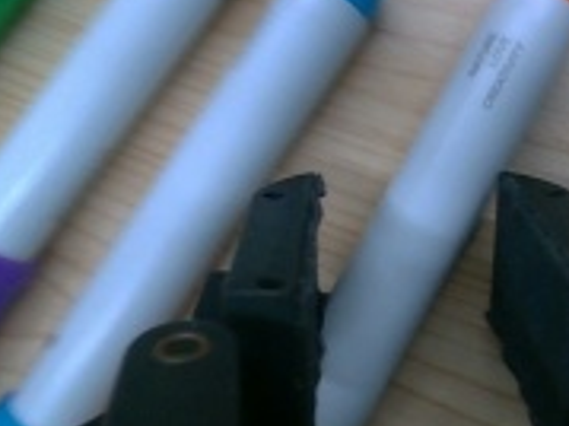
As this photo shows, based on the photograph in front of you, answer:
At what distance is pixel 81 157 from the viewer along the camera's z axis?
114mm

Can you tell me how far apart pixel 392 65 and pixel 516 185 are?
33 mm

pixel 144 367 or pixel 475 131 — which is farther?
pixel 475 131

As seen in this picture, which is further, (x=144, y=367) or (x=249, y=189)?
(x=249, y=189)

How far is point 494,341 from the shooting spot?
11.2 centimetres

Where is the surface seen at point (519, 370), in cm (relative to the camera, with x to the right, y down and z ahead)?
(3.0, 2.0, 8.6)

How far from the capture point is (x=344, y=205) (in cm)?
11.8

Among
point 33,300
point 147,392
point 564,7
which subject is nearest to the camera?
point 147,392

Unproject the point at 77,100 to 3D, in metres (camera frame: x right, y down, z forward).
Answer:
(-0.032, -0.018, 0.112)

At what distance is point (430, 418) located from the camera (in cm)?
11.3

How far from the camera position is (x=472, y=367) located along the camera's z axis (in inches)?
4.42

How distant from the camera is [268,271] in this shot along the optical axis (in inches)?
2.85

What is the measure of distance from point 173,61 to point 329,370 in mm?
56

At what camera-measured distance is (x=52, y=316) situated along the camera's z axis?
0.123 meters

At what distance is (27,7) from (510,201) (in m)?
0.093

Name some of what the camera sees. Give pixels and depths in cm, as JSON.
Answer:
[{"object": "orange marker", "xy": [487, 71], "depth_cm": 10.3}, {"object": "purple marker", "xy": [138, 39], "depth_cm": 11.1}]

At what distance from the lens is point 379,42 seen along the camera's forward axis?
118mm

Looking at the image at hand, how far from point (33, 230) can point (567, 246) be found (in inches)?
3.23
